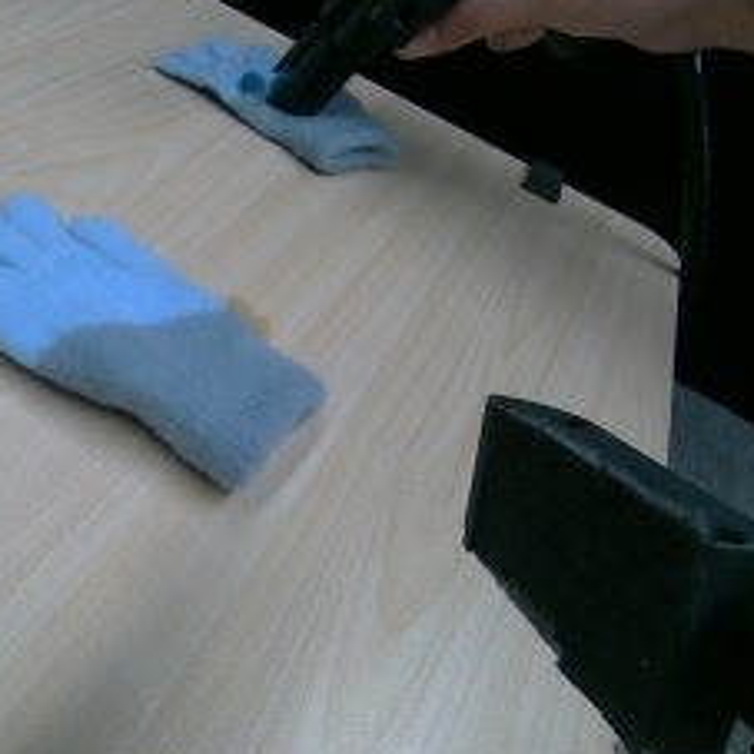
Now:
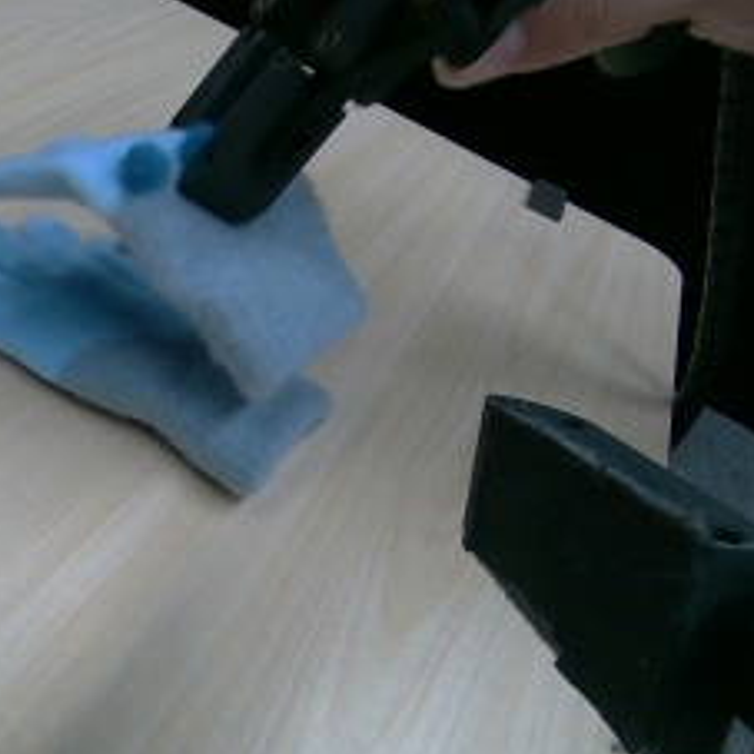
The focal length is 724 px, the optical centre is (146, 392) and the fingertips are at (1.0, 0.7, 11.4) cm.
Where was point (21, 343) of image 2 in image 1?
out of view
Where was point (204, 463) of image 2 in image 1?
[191, 455]
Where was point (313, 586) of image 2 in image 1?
[306, 583]
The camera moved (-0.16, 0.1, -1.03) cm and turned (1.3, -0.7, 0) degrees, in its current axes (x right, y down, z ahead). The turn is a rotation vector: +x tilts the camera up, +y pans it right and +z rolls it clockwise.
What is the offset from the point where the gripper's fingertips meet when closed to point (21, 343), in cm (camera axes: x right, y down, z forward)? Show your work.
Match in image 1: out of view, so can't triangulate
Depth ≈ 21.5 cm
Right of the camera = (x - centre x) × depth / focal length = (21 - 146) × 21.5 / 724 = -3.7 cm
Down from the camera = (y - centre y) × depth / focal length = (343 - 392) × 21.5 / 724 = -1.5 cm
Offset = (right, down, depth) - fingertips = (-3.7, -1.5, 21.5) - (1.0, 0.7, 11.4) = (-4.7, -2.2, 10.1) cm
Is that point where the fingertips would close? no
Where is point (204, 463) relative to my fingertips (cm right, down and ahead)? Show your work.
Match in image 1: (191, 455)
Lens distortion: small
Without the rotation = (191, 455) rotated by (-1.3, 0.7, 0) degrees = (200, 472)
Parallax in y = 472 - 463 = 9 px, too small to triangulate
Depth ≈ 19.9 cm
Right of the camera = (x - centre x) × depth / focal length = (204 - 146) × 19.9 / 724 = 1.6 cm
Down from the camera = (y - centre y) × depth / focal length = (463 - 392) × 19.9 / 724 = 2.0 cm
Offset = (right, down, depth) - fingertips = (1.6, 2.0, 19.9) - (1.0, 0.7, 11.4) = (0.6, 1.3, 8.5) cm
Is that point where the fingertips would close? no
